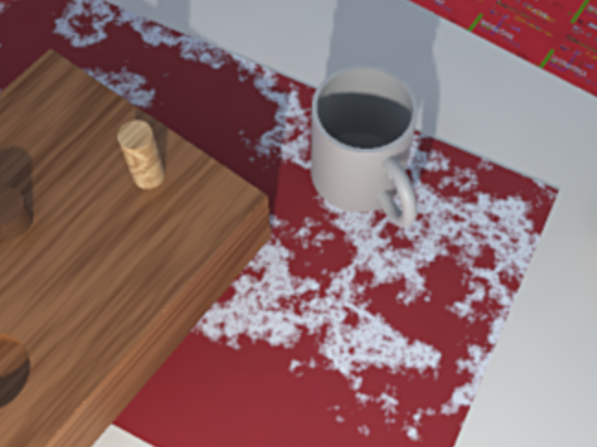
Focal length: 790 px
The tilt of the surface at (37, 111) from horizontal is 0°.
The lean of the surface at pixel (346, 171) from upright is 0°.
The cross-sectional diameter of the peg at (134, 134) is 2.0 cm.
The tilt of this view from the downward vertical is 26°.
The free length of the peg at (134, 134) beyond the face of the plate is 4.8 cm.
